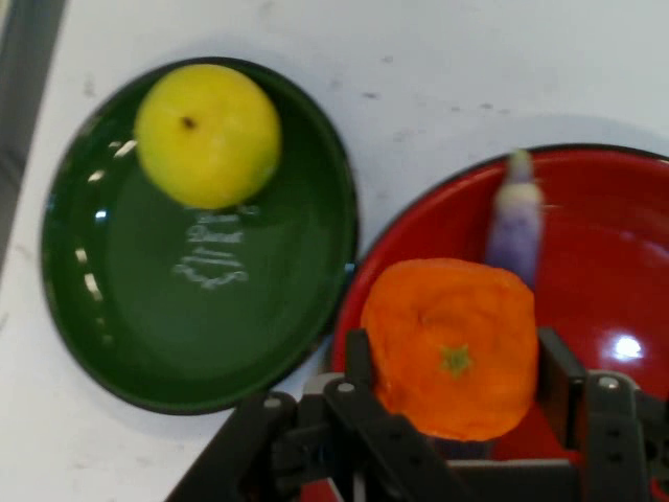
### Compute the depth of the orange fruit in camera coordinates. I need it in cm. No need to be exact. Don't use digits.
Sixteen centimetres

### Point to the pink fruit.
Pink fruit not found

### Tell me how far into the scene pixel (414, 170) sits, measured from the camera. I need it in cm. No need to be exact. Don't use digits.
Thirty-nine centimetres

